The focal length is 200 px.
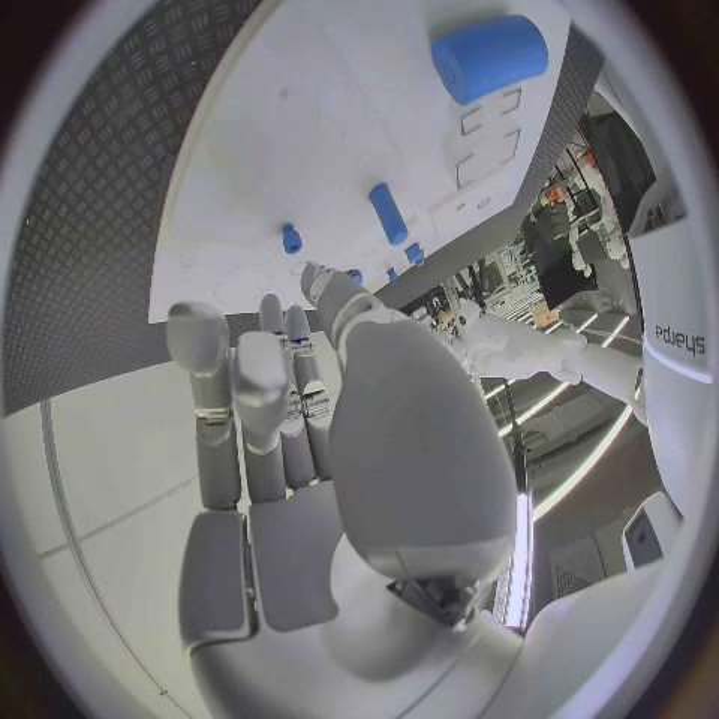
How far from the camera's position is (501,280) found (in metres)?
1.990

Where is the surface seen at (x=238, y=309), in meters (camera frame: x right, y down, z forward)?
(-0.137, -0.047, 0.218)

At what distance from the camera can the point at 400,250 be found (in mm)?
273

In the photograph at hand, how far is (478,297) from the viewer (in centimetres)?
71.8

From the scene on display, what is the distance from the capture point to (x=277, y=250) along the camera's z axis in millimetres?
163

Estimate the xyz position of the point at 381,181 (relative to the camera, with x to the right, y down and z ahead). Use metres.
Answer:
(0.023, -0.114, 0.139)

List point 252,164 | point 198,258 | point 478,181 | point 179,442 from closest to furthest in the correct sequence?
1. point 252,164
2. point 198,258
3. point 478,181
4. point 179,442

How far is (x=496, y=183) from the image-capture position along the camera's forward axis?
179 mm

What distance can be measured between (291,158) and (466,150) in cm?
14.6

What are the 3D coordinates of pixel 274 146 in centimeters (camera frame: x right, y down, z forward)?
(-4.2, -9.2, 8.1)

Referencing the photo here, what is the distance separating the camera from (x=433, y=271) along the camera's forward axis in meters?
0.478

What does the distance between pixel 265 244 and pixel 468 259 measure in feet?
1.826

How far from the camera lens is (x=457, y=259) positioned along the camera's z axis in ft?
1.508

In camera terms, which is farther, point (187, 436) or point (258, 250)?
point (187, 436)

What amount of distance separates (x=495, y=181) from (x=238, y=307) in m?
0.338

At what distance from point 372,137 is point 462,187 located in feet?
0.442

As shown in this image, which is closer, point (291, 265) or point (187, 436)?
point (291, 265)

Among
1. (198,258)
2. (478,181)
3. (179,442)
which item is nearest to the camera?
(198,258)

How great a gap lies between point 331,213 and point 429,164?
0.300 feet

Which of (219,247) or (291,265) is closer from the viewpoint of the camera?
(219,247)

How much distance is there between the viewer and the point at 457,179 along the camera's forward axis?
0.511ft

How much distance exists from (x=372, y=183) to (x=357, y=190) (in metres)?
0.013

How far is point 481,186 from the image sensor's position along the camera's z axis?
177 mm
